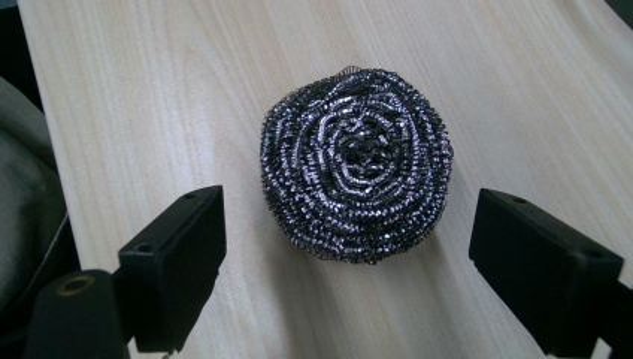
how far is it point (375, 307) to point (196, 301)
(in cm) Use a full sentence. The direct distance between point (375, 307) and point (196, 301) works out to 6.9 cm.
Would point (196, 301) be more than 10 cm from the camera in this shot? no
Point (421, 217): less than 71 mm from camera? no
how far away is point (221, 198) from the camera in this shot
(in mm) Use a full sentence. The camera sees point (221, 198) at a depth of 89 mm.
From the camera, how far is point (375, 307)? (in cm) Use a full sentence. Point (375, 307) has a depth from the camera of 11.9 cm.
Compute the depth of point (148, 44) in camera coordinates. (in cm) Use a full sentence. Point (148, 44) sits 14.2 cm from the camera.
